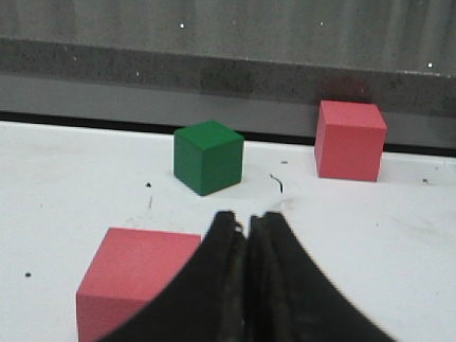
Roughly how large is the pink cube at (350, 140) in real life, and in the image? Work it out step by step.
Actual span ≈ 7.9 cm
Opposite edges: (347, 178), (353, 103)
Span in the image = √((353 - 347)² + (178 - 103)²) = 75 px
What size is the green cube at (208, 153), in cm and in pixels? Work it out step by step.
Actual span ≈ 6.9 cm
Opposite edges: (208, 122), (208, 194)
Span in the image = 194 - 122 = 72 px
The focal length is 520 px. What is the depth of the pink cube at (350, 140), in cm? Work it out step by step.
Depth = focal length · actual span / span in the image = 520 · 7.9 / 75 = 54.8 cm
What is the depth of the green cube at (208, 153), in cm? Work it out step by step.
Depth = focal length · actual span / span in the image = 520 · 6.9 / 72 = 49.8 cm
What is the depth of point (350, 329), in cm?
7.3
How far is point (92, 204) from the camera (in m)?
0.453
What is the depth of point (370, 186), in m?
0.518
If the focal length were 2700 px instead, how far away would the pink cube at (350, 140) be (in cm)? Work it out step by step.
Depth = focal length · actual span / span in the image = 2700 · 7.9 / 75 = 284.4 cm
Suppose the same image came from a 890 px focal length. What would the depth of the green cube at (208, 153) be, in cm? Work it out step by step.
Depth = focal length · actual span / span in the image = 890 · 6.9 / 72 = 85.3 cm
